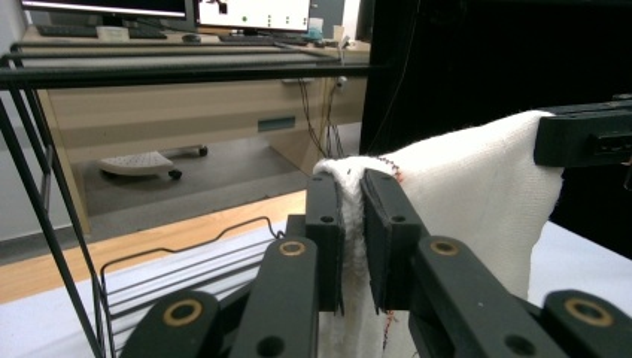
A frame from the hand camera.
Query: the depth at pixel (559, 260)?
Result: 47.9cm from the camera.
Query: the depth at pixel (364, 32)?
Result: 238.3cm from the camera.
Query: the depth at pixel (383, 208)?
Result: 8.0cm from the camera.
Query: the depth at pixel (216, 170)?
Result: 194.0cm from the camera.
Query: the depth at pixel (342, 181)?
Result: 9.5cm from the camera.
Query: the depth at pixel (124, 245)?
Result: 45.7cm from the camera.
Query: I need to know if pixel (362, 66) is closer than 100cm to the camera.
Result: no
